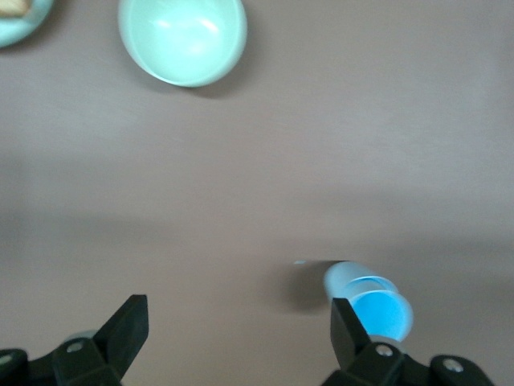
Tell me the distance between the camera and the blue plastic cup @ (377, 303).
Around 38.0 cm.
